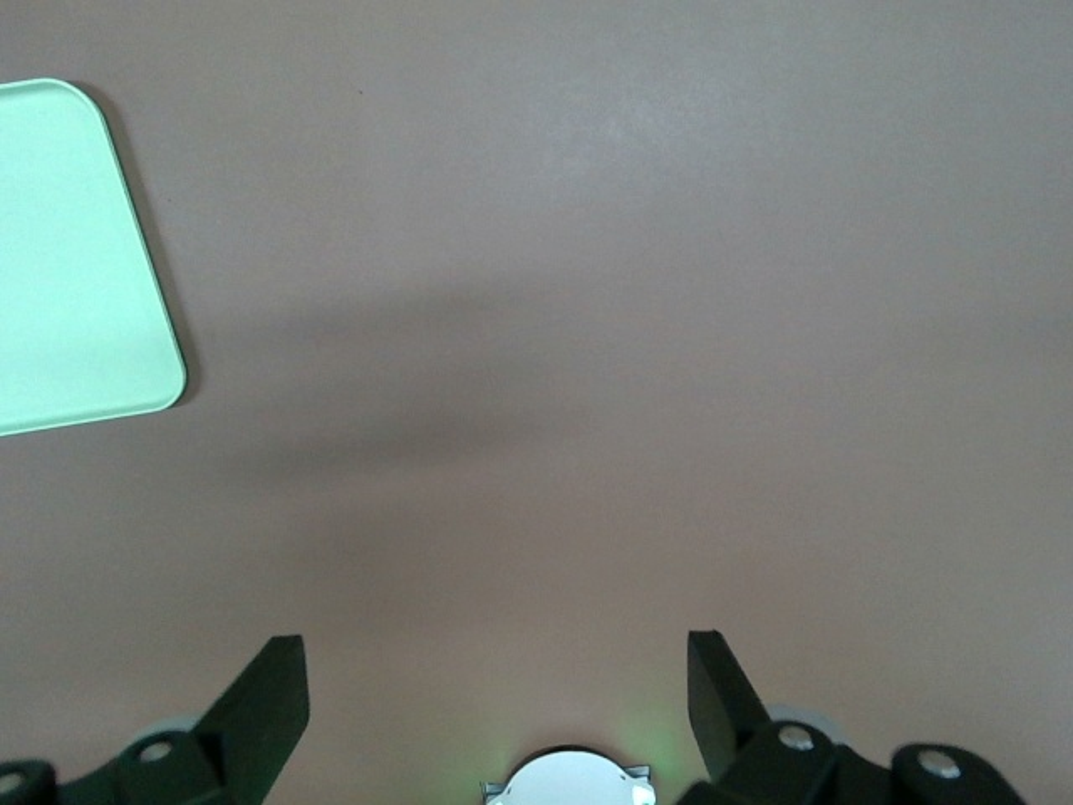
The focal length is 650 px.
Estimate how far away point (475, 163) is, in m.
0.517
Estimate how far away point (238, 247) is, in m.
0.531
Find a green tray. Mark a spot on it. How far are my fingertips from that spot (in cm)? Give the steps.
Where the fingertips would meet: pixel (497, 641), depth ≈ 16.4 cm
Green tray: pixel (88, 339), depth ≈ 54.6 cm
Ahead = object depth - fingertip depth = 54.6 - 16.4 = 38.2 cm
Right of the fingertips ≈ -37.4 cm
Down from the fingertips ≈ -11.6 cm
Distance = √(ahead² + right² + down²) = √(38.2² + (-37.4)² + (-11.6)²) = 54.7 cm
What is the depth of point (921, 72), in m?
0.504
